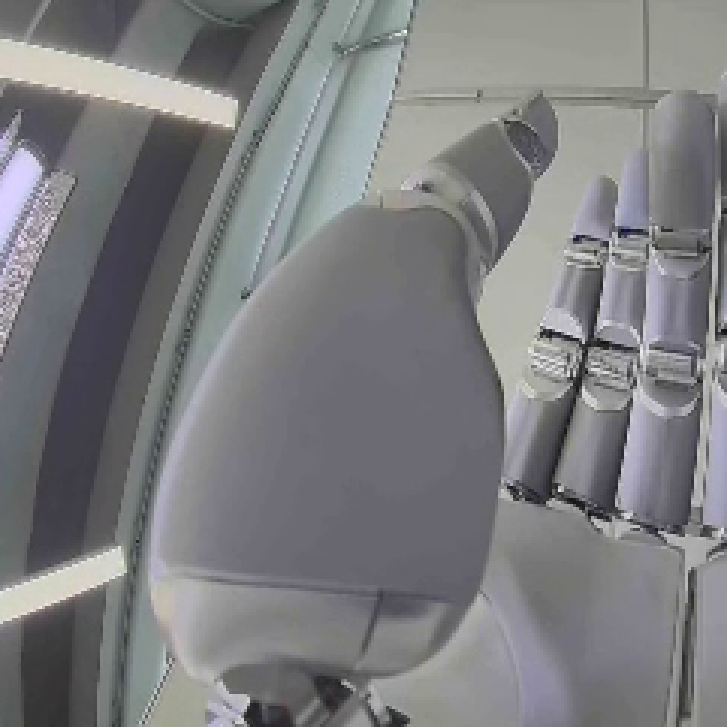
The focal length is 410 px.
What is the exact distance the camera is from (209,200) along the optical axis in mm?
1605

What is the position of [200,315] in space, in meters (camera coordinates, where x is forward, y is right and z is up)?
(1.678, -0.682, 0.140)

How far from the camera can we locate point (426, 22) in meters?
1.343

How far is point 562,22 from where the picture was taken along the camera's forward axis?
100.6 centimetres

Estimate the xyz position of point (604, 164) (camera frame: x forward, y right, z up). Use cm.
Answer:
(86.8, 61.2, 40.2)

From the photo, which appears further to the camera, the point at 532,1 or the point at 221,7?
the point at 221,7

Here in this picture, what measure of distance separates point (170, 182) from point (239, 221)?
377 mm

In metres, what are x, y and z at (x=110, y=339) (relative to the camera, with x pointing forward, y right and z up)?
(1.632, -1.086, 0.039)

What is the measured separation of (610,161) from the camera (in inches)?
34.06

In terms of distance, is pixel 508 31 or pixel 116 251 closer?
pixel 508 31

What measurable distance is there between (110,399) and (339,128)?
1.425 m

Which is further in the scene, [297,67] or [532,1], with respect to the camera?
[297,67]

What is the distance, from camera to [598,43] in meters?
0.925

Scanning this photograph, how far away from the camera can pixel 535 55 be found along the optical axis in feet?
3.435

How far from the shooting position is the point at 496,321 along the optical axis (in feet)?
3.267

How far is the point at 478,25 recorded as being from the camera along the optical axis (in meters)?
1.198

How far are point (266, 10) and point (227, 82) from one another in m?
0.398

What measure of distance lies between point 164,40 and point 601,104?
1.873 m

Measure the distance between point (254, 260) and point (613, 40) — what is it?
1602 millimetres

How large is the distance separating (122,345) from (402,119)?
4.522 ft

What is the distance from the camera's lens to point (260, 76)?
1.690m
